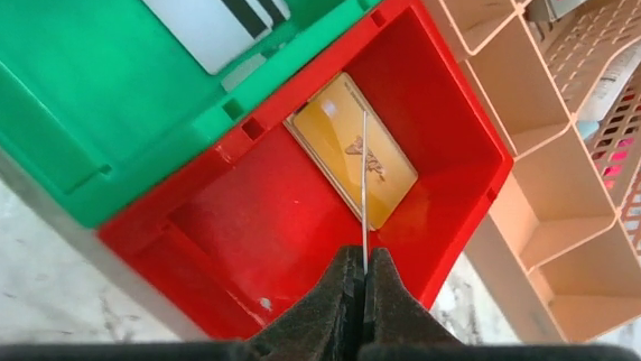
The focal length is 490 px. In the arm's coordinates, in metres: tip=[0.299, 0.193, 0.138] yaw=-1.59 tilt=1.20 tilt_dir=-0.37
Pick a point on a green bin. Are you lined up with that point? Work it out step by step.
Green bin: pixel (40, 45)
Going straight down, the gripper lands at: (212, 269)
Error right in the image ≈ -0.082 m
Error up in the image ≈ 0.092 m
Image right, in the arm's axes = (cos(yaw), sin(yaw)) = (cos(-1.59), sin(-1.59)) = (-0.019, -1.000)
Image up, in the arm's axes = (-sin(yaw), cos(yaw)) = (1.000, -0.019)
Move = error right × image right + error up × image up = -0.082 × (-0.019, -1.000) + 0.092 × (1.000, -0.019) = (0.094, 0.080) m
Target = tip + move = (0.299, 0.193) + (0.094, 0.080) = (0.393, 0.273) m
Distance to move = √(0.094² + 0.080²) = 0.123 m
Lined up (within 0.02 m)? 0.123 ≥ 0.02, so no
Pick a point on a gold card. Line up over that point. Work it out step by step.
Gold card: pixel (324, 125)
Going straight down, the gripper lands at: (212, 269)
Error right in the image ≈ 0.057 m
Error up in the image ≈ 0.084 m
Image right, in the arm's axes = (cos(yaw), sin(yaw)) = (cos(-1.59), sin(-1.59)) = (-0.019, -1.000)
Image up, in the arm's axes = (-sin(yaw), cos(yaw)) = (1.000, -0.019)
Move = error right × image right + error up × image up = 0.057 × (-0.019, -1.000) + 0.084 × (1.000, -0.019) = (0.083, -0.059) m
Target = tip + move = (0.299, 0.193) + (0.083, -0.059) = (0.382, 0.134) m
Distance to move = √(0.083² + (-0.059)²) = 0.102 m
Lined up before the move (within 0.02 m)? 0.102 ≥ 0.02, so no
